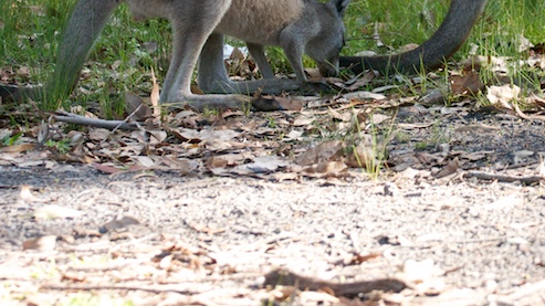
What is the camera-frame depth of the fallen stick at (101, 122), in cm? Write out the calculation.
Edge pixels: (52, 117), (139, 128)
True size across the line of sight ≈ 36.7 cm
Size in the image = sqrt((139 - 52)^2 + (128 - 117)^2) = 88 px
Focal length ≈ 2350 px
Depth = focal length * true size / size in the image = 2350 * 36.7 / 88 = 980.1 cm
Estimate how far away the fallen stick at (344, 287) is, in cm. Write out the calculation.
Edge pixels: (264, 276), (405, 288)
True size across the line of sight ≈ 37.5 cm
Size in the image = sqrt((405 - 264)^2 + (288 - 276)^2) = 142 px
Depth = focal length * true size / size in the image = 2350 * 37.5 / 142 = 620.6 cm
